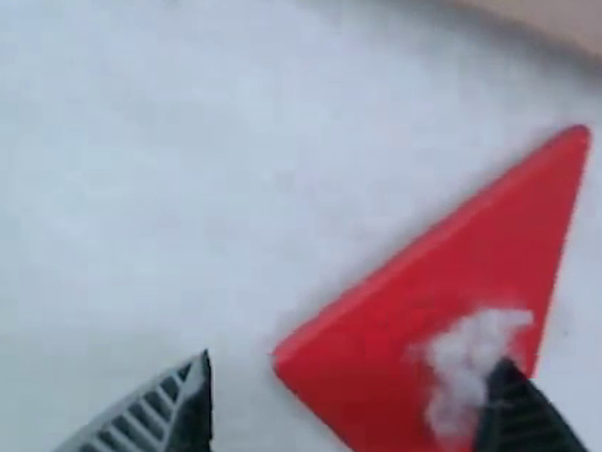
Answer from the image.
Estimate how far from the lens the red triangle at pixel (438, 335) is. 0.128 m.
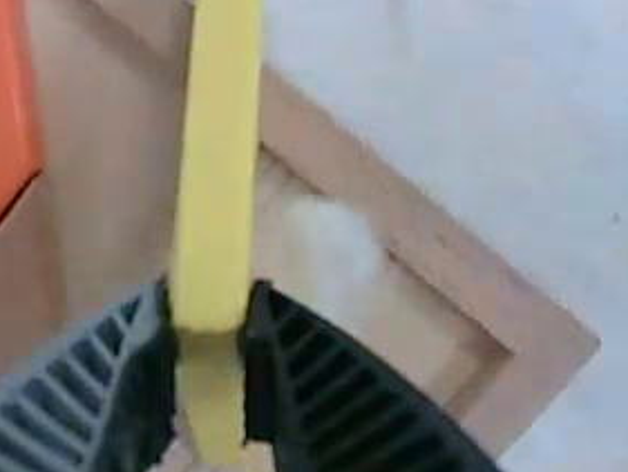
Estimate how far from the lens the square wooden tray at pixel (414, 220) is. 0.165 m.
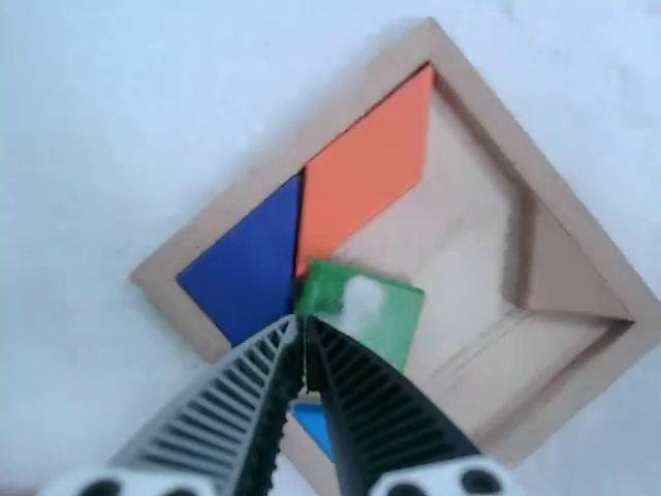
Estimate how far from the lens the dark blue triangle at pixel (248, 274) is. 0.141 m.
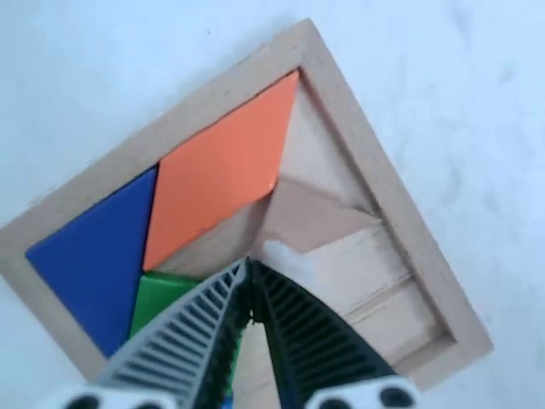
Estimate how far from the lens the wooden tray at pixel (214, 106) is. 0.120 m.
